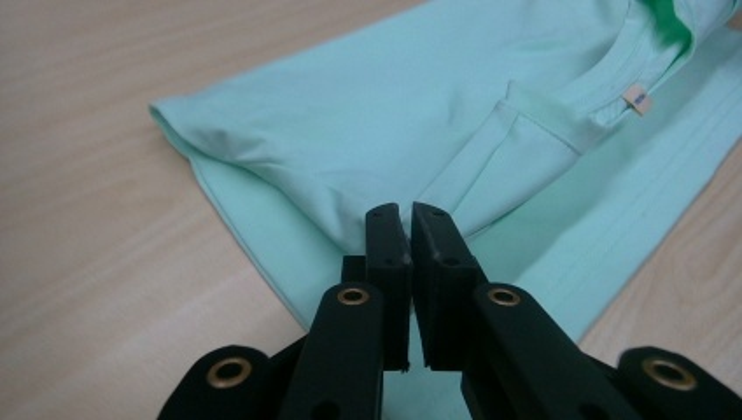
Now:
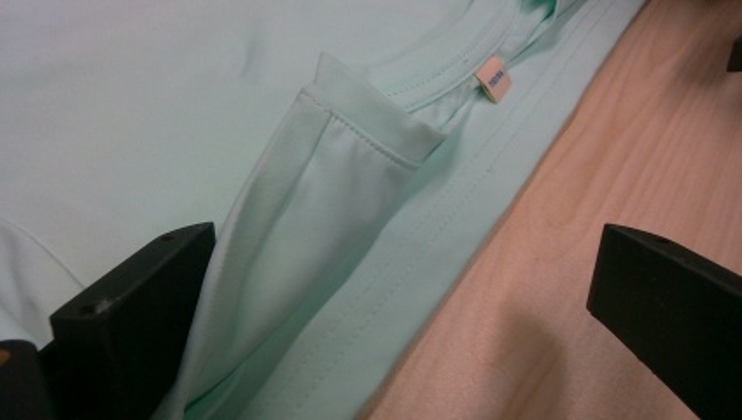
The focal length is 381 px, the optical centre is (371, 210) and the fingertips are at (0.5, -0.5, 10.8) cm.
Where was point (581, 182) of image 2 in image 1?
[721, 251]
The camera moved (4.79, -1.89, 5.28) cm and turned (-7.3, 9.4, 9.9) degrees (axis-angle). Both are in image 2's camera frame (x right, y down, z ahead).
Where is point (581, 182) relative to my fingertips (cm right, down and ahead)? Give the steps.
In image 1: (721, 251)
Lens distortion: small
With the camera's turn undone = (721, 251) rotated by (7.3, -9.4, -9.9) degrees = (619, 152)
Disparity in x = 619 - 581 = 38 px
Pixels from centre = 619 - 371 = 248 px
Depth = (focal length * move right - pixels from centre * move ahead) / disparity = (381 * 4.79 - 248 * 5.28) / 38 = (1824.99 - 1309.44) / 38 = 515.55 / 38 = 13.6 cm
Right of the camera = (x - centre x) * depth / focal length = (581 - 371) * 13.6 / 381 = 7.5 cm
Down from the camera = (y - centre y) * depth / focal length = (182 - 210) * 13.6 / 381 = -1.0 cm
Offset = (right, down, depth) - fingertips = (7.5, -1.0, 13.6) - (0.5, -0.5, 10.8) = (7.0, -0.5, 2.8) cm
If I closed now, would that point be between the fingertips? no
